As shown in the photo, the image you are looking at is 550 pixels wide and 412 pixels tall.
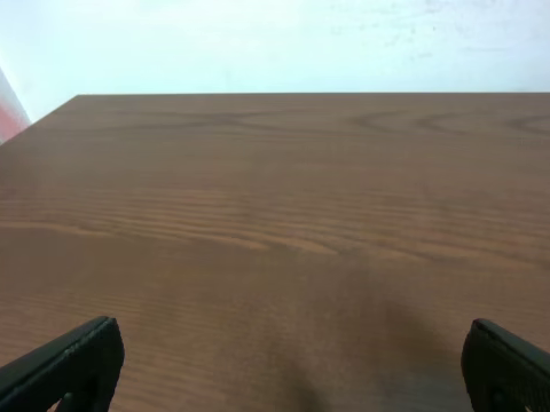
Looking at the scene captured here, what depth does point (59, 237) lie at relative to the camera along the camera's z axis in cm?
38.1

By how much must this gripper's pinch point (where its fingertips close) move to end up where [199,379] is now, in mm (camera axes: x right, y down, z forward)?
(-52, 81, 153)

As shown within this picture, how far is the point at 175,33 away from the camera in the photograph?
618 mm

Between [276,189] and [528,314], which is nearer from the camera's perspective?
[528,314]

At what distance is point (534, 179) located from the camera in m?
0.372

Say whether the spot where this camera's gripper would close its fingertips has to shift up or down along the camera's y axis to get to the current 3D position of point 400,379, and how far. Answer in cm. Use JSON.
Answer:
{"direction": "down", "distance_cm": 7.6}

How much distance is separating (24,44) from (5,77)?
3.88 inches

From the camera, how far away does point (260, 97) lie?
61.2 cm

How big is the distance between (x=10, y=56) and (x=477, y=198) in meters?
0.833

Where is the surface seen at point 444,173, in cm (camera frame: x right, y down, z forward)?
(18.4, -3.5, 39.6)

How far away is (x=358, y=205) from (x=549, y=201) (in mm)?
181

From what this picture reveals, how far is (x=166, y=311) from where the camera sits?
0.294 metres

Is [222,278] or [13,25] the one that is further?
[13,25]

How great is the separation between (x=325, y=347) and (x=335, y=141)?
287 mm

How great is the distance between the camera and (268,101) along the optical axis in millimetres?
596

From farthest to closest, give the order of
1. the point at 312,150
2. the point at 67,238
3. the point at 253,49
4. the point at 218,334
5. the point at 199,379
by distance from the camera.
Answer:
the point at 253,49
the point at 312,150
the point at 67,238
the point at 218,334
the point at 199,379

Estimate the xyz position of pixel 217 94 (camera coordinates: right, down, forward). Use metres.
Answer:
(-0.098, -0.191, 0.640)

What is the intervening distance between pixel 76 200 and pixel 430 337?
0.390 meters

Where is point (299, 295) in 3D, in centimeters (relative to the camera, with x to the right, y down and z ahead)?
(2.0, 7.1, 29.2)

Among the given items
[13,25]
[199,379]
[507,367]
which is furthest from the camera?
[13,25]

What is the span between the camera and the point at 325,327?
0.874 ft

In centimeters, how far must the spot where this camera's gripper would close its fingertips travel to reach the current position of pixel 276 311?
19.2

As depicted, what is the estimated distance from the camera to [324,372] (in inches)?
9.48

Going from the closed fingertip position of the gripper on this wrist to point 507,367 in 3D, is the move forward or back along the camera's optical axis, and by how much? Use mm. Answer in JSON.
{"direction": "back", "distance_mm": 20}

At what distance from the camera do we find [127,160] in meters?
0.490

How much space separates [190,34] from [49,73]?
311 millimetres

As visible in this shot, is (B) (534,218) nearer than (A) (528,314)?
No
